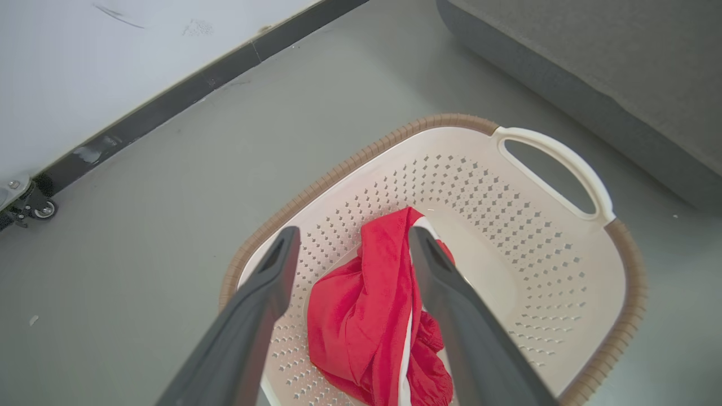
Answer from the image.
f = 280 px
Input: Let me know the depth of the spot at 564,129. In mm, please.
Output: 433 millimetres
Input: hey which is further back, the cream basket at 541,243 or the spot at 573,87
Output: the spot at 573,87
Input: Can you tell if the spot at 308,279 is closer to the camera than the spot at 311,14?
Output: yes
